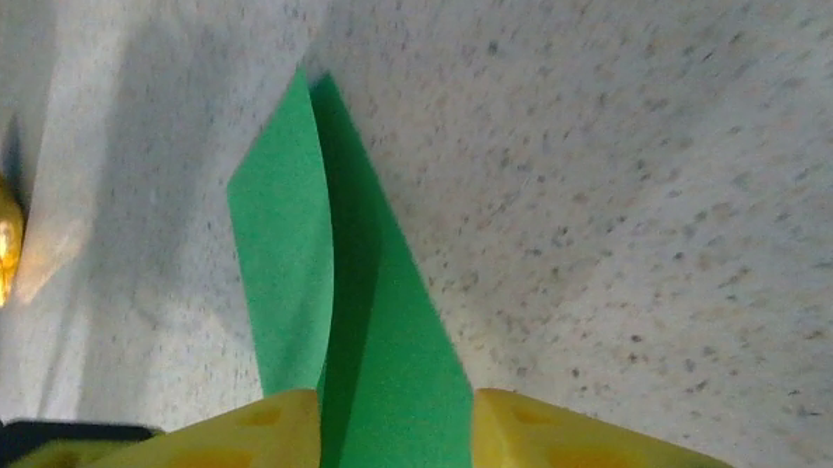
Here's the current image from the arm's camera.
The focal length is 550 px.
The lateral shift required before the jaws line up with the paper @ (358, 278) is 13 millimetres to the left.
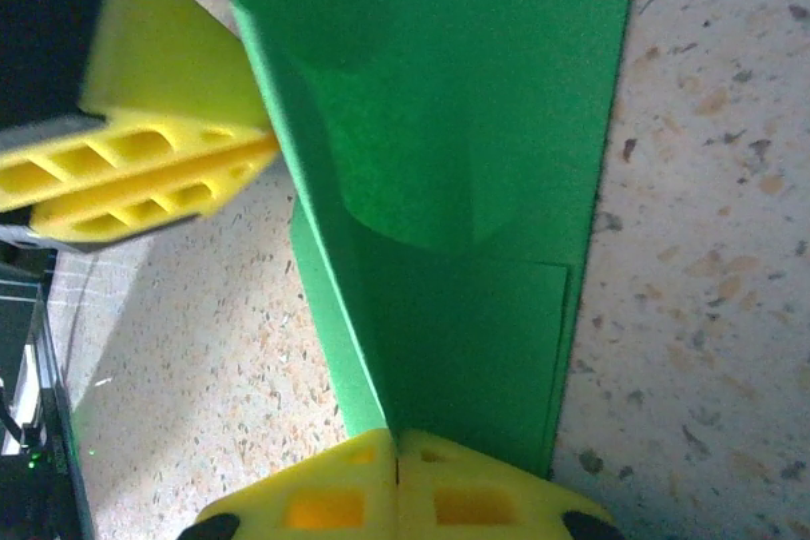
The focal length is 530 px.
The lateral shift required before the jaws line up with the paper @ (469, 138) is 13 millimetres to the right.
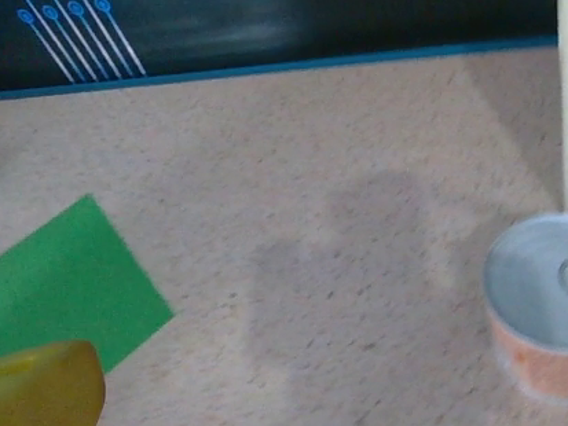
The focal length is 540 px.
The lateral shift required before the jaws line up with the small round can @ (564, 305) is 94 millimetres to the right.
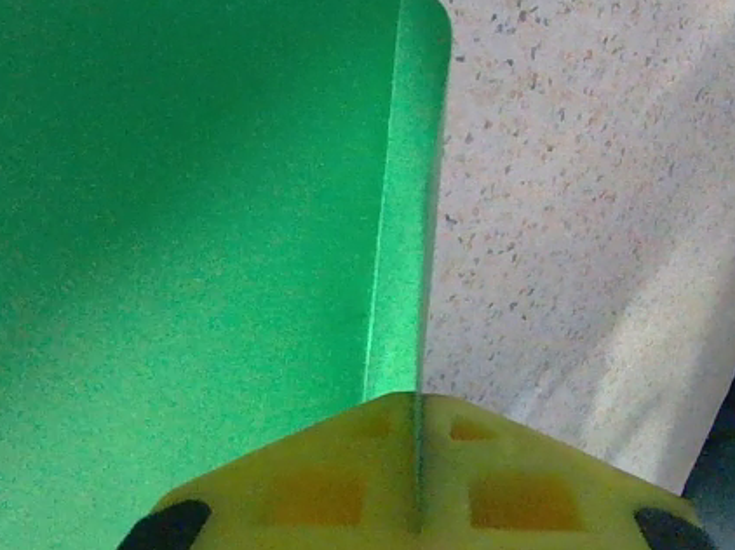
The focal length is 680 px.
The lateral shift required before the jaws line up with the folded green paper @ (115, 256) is 46 millimetres to the left.
